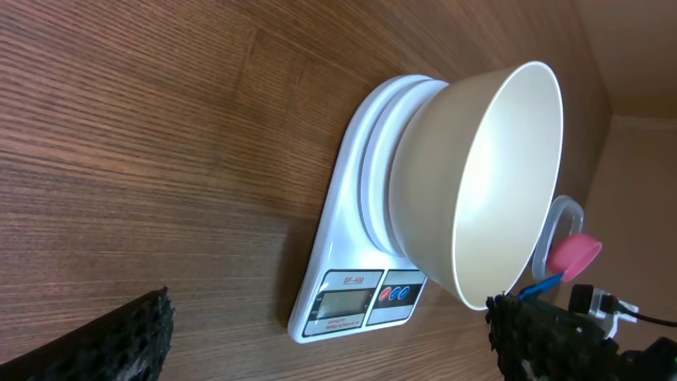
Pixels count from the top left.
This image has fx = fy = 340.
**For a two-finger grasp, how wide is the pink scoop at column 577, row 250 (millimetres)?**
49 mm

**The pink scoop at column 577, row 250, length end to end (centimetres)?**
7.1 cm

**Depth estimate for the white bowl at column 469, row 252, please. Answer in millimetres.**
289 mm

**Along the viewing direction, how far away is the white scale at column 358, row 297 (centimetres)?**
27.5 cm

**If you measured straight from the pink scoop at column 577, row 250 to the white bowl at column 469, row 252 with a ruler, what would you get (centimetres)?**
28.4 cm

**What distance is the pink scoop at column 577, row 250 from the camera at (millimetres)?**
469 mm

